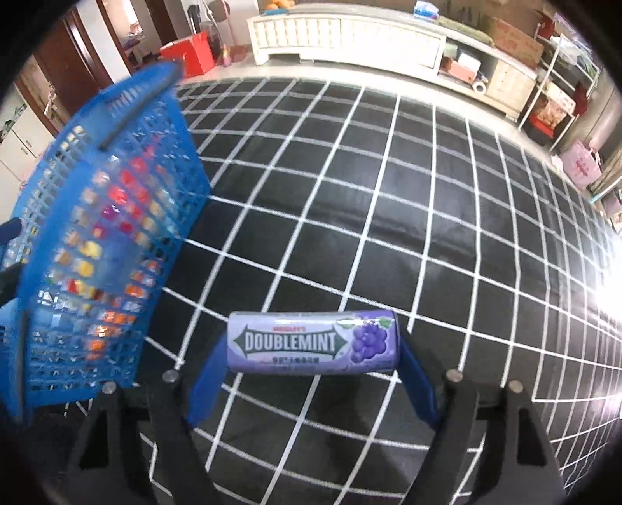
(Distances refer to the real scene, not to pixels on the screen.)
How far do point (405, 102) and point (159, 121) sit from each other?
11.35 inches

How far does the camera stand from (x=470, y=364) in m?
0.14

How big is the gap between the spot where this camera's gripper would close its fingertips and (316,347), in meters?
0.03

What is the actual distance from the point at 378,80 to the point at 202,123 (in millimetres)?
1197

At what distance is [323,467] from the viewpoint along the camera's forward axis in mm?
120

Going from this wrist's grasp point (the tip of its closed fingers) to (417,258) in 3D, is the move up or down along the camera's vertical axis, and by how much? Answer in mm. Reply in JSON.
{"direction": "up", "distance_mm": 41}

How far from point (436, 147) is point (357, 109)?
4.08 inches

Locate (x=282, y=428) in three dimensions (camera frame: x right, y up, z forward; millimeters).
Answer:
(-20, -111, 132)

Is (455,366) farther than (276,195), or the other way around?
(276,195)

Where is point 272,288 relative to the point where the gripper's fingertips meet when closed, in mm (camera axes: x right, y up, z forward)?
(-29, 19, 39)

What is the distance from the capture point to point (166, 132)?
11.7 centimetres

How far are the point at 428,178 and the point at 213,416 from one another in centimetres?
27.1

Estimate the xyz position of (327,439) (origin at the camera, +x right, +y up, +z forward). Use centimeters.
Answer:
(1.0, -11.8, 12.8)

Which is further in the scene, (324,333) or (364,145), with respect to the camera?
(364,145)

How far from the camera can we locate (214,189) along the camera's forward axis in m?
0.21

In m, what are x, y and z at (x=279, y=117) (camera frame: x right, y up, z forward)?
(-0.038, 0.172, 0.240)

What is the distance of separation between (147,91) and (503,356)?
30.0 cm

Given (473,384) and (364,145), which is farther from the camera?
(364,145)

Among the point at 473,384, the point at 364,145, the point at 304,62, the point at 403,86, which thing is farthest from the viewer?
the point at 304,62

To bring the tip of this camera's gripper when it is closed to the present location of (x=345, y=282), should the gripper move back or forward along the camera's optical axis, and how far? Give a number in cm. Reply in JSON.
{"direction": "forward", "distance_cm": 3.7}

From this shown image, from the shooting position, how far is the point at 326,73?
1.02m

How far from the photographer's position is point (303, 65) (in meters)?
1.08

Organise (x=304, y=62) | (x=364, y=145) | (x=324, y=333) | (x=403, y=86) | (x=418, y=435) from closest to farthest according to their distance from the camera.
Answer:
(x=324, y=333)
(x=418, y=435)
(x=364, y=145)
(x=403, y=86)
(x=304, y=62)

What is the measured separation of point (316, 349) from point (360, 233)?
0.355ft

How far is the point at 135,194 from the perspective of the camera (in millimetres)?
112

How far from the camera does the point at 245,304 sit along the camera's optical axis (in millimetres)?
166

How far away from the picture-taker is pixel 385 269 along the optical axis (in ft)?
0.55
